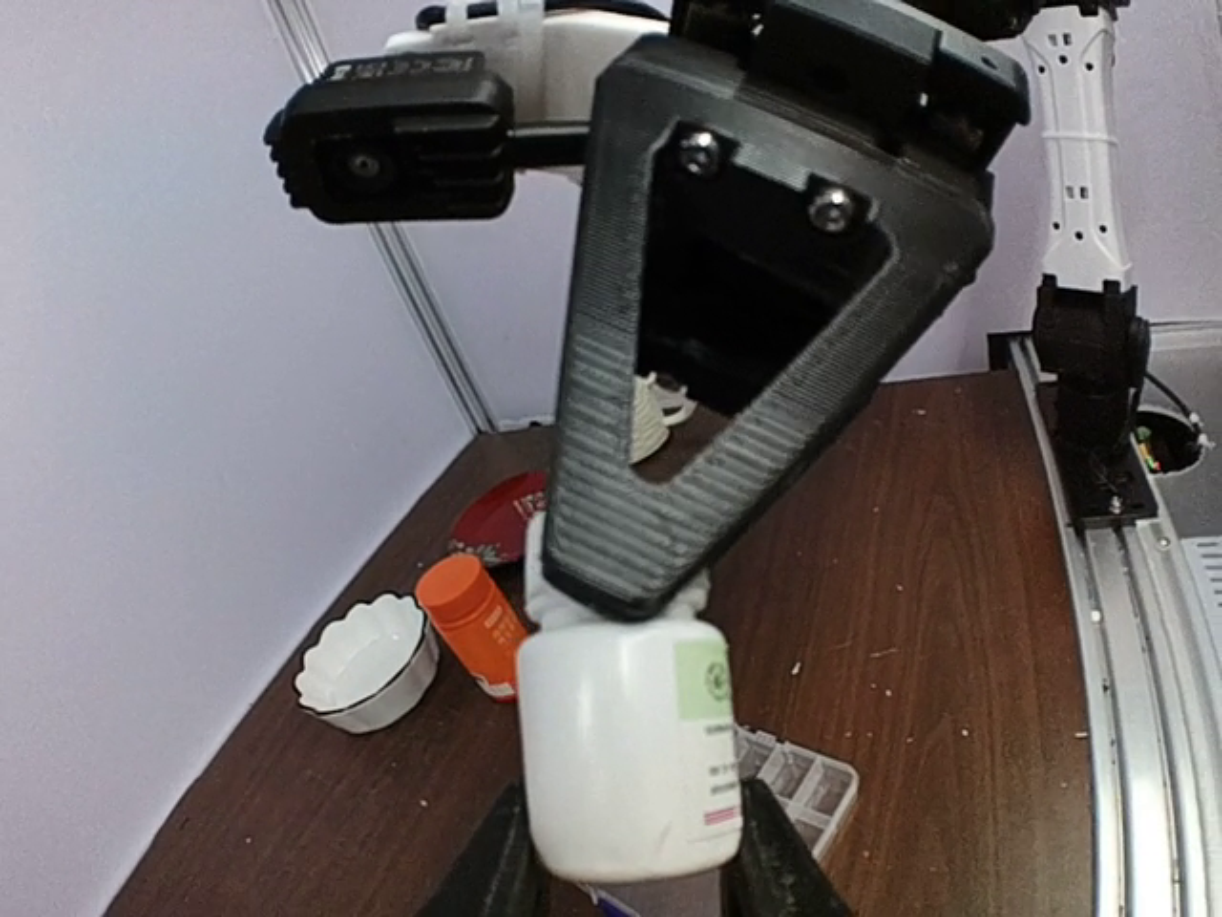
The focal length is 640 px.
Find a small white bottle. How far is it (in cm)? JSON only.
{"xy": [625, 711], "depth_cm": 7.2}
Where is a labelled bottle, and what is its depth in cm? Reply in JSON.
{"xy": [472, 616], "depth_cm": 41.5}
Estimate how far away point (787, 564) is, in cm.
47.6
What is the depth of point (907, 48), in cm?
7.5
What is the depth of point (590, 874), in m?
0.068
